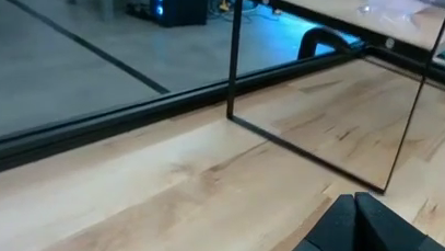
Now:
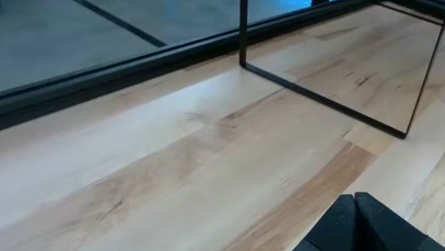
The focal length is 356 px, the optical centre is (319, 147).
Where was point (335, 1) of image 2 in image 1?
[320, 55]
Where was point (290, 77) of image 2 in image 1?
[274, 130]
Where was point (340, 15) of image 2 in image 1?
[325, 69]
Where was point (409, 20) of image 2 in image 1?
[390, 75]
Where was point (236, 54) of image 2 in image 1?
[223, 105]
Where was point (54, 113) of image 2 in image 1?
[37, 161]
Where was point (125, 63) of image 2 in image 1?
[113, 112]
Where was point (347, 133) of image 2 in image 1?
[326, 188]
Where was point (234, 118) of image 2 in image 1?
[217, 171]
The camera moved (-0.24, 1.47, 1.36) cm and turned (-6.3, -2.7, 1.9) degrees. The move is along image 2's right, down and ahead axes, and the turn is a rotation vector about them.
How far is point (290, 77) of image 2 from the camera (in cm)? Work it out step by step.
Match in image 1: (274, 130)
Lens distortion: small
With the camera's turn undone = (274, 130) rotated by (6.3, 2.7, -1.9) degrees = (289, 92)
Shift in y = 92 - 77 = 15 px
Pixels from centre = 92 - 147 = -55 px
Depth = (focal length · move down - pixels from centre · move ahead) / shift = (356 · 1.47 - (-55) · 1.36) / 15 = (523.32 - (-74.8)) / 15 = 598.12 / 15 = 39.9 cm
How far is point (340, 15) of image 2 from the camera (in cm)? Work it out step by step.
Match in image 1: (325, 69)
Lens distortion: small
With the camera's turn undone = (325, 69) rotated by (6.3, 2.7, -1.9) degrees = (339, 26)
Shift in y = 26 - 15 = 11 px
Pixels from centre = 26 - 147 = -121 px
Depth = (focal length · move down - pixels from centre · move ahead) / shift = (356 · 1.47 - (-121) · 1.36) / 11 = (523.32 - (-164.56)) / 11 = 687.88 / 11 = 62.5 cm
